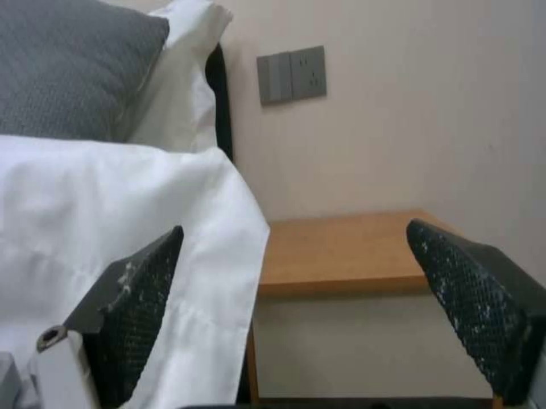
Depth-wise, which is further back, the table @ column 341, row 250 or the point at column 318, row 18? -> The point at column 318, row 18, it's more distant.
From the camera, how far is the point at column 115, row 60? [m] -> That's 0.425 m.
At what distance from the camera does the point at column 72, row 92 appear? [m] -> The point at column 72, row 92 sits about 0.361 m away.
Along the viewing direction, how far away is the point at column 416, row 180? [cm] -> 68.1 cm from the camera.
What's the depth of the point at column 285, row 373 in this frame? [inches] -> I'd say 19.0 in.
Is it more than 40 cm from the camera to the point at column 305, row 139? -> yes
